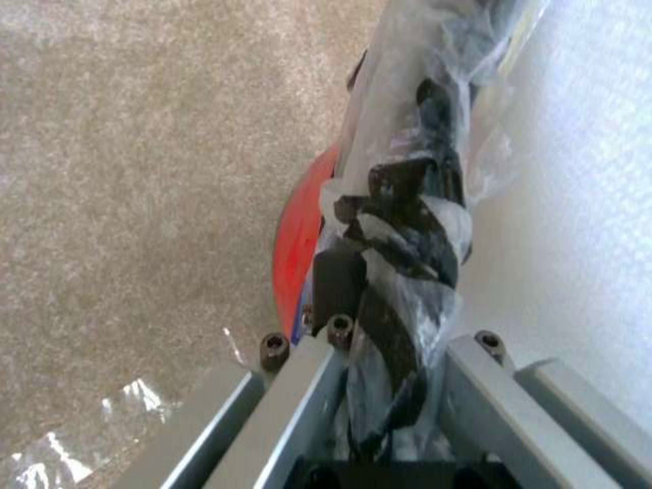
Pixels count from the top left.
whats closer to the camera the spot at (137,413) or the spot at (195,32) Going with the spot at (137,413).
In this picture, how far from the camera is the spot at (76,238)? Somewhere near 33.6cm.
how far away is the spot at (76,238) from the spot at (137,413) approx 14.8cm
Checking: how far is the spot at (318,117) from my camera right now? 47.9cm.
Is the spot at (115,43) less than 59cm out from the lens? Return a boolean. true
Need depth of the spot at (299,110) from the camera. I'd estimate 46.8cm.
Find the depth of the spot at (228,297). Around 38.1cm.
